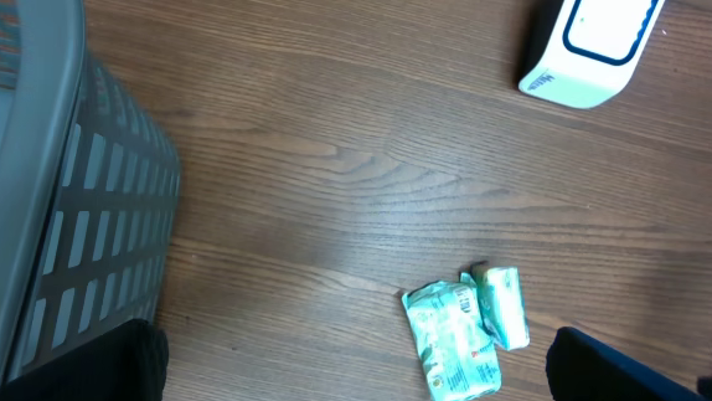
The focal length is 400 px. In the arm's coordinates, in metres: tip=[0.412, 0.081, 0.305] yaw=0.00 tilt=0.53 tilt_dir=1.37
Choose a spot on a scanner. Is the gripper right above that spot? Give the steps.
Scanner: at (593, 34)
Where the gripper would land: (315, 254)
Gap right in the image ≈ 0.248 m
Gap up in the image ≈ 0.205 m
Image right, in the arm's axes = (cos(yaw), sin(yaw)) = (cos(0.00), sin(0.00)) = (1.000, 0.000)
Image up, in the arm's axes = (-sin(yaw), cos(yaw)) = (0.000, 1.000)
Move = gap right × image right + gap up × image up = 0.248 × (1.000, 0.000) + 0.205 × (0.000, 1.000) = (0.248, 0.205) m
New position = tip + move = (0.412, 0.081) + (0.248, 0.205) = (0.660, 0.286) m
Length of the move = √(0.248² + 0.205²) = 0.322 m
Lined up (within 0.02 m)? 0.322 ≥ 0.02, so no
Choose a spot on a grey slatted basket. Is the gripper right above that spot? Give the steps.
Grey slatted basket: at (40, 164)
Where the gripper would land: (315, 254)
Gap right in the image ≈ -0.099 m
Gap up in the image ≈ 0.048 m
Image right, in the arm's axes = (cos(yaw), sin(yaw)) = (cos(0.00), sin(0.00)) = (1.000, 0.000)
Image up, in the arm's axes = (-sin(yaw), cos(yaw)) = (0.000, 1.000)
Move = gap right × image right + gap up × image up = -0.099 × (1.000, 0.000) + 0.048 × (0.000, 1.000) = (-0.099, 0.048) m
New position = tip + move = (0.412, 0.081) + (-0.099, 0.048) = (0.313, 0.129) m
Length of the move = √((-0.099)² + 0.048²) = 0.110 m
Lined up (within 0.02 m)? 0.110 ≥ 0.02, so no
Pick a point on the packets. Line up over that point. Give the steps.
Packets: at (458, 348)
Where the gripper would land: (315, 254)
Gap right in the image ≈ 0.137 m
Gap up in the image ≈ -0.088 m
Image right, in the arm's axes = (cos(yaw), sin(yaw)) = (cos(0.00), sin(0.00)) = (1.000, 0.000)
Image up, in the arm's axes = (-sin(yaw), cos(yaw)) = (0.000, 1.000)
Move = gap right × image right + gap up × image up = 0.137 × (1.000, 0.000) + (-0.088) × (0.000, 1.000) = (0.137, -0.088) m
New position = tip + move = (0.412, 0.081) + (0.137, -0.088) = (0.549, -0.007) m
Length of the move = √(0.137² + (-0.088)²) = 0.163 m
Already lined up (within 0.02 m)? 0.163 ≥ 0.02, so no
